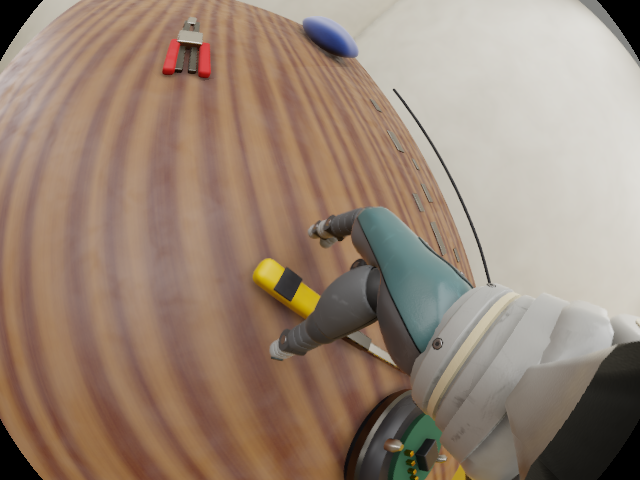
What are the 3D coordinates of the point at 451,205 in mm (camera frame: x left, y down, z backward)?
(-874, -229, -1279)

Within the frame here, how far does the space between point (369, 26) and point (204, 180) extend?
233.7cm

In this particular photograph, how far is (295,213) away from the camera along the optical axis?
0.840 ft

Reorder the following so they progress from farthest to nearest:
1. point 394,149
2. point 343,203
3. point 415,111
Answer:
point 415,111 → point 394,149 → point 343,203

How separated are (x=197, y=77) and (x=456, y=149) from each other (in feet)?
4.85

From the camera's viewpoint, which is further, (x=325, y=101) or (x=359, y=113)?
(x=359, y=113)

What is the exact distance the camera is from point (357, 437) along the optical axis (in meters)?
0.18

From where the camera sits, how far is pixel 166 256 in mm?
154

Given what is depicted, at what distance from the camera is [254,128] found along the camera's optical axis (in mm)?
263

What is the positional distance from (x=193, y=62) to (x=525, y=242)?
1624mm

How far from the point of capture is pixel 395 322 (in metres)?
0.07

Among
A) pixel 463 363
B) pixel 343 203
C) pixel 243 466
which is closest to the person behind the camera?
pixel 463 363

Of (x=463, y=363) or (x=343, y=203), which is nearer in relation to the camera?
(x=463, y=363)

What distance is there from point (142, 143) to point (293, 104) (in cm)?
26.3

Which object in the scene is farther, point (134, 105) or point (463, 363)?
point (134, 105)

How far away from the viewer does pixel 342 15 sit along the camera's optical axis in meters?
1.20

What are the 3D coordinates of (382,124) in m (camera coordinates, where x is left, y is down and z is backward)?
(-0.184, -0.340, -0.573)

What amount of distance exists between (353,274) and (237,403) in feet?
0.51

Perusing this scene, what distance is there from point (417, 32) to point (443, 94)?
0.65m

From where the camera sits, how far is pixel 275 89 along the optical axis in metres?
0.33

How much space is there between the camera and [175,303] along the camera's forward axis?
0.481ft

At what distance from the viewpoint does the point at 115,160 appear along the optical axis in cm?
13.9

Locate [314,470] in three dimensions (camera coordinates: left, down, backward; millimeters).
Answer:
(6, 248, -145)
